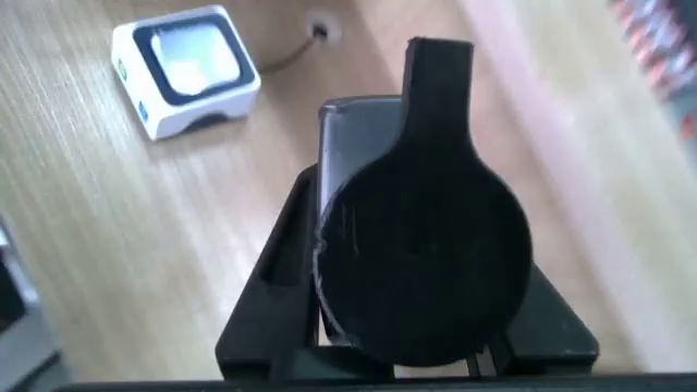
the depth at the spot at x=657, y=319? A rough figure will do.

23 centimeters

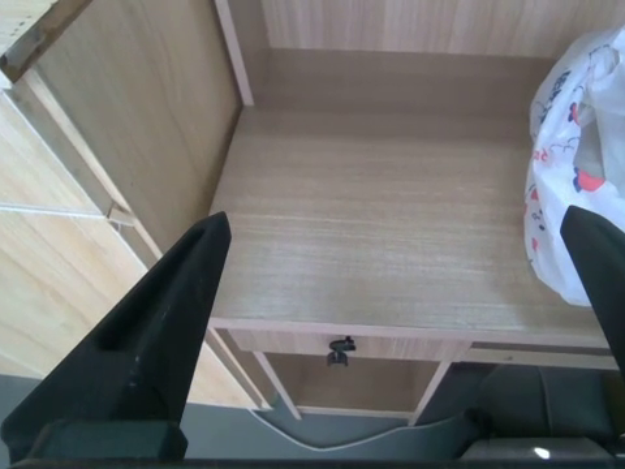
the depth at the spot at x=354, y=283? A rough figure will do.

46 centimeters

